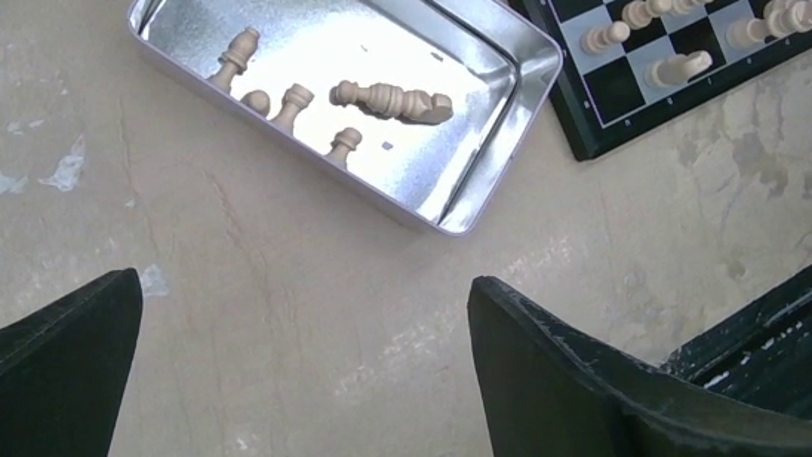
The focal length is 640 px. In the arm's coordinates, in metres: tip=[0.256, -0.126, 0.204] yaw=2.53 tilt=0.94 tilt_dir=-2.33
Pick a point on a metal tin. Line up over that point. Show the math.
Metal tin: pixel (350, 14)
Going straight down, the gripper lands at: (249, 255)
Error right in the picture ≈ 0.052 m
Error up in the picture ≈ 0.132 m
Picture right, in the arm's axes = (cos(yaw), sin(yaw)) = (cos(2.53), sin(2.53)) = (-0.819, 0.574)
Picture up, in the arm's axes = (-sin(yaw), cos(yaw)) = (-0.574, -0.819)
Move = error right × picture right + error up × picture up = 0.052 × (-0.819, 0.574) + 0.132 × (-0.574, -0.819) = (-0.118, -0.078) m
Goal = tip + move = (0.256, -0.126) + (-0.118, -0.078) = (0.138, -0.204) m
Length of the move = √((-0.118)² + (-0.078)²) = 0.141 m
Lined up already (within 0.02 m)? 0.141 ≥ 0.02, so no
